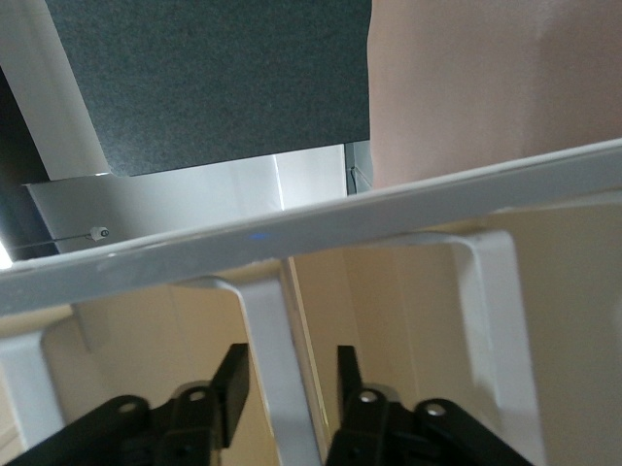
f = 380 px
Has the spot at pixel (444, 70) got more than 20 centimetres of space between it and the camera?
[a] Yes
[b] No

[a]

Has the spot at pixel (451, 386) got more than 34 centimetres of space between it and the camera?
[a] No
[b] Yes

[a]

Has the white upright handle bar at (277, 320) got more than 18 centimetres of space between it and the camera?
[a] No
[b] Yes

[a]

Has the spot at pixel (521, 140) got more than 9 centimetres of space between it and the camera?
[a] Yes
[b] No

[a]

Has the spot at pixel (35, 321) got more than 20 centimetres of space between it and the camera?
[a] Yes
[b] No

[b]

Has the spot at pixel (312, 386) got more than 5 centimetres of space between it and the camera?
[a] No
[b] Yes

[b]

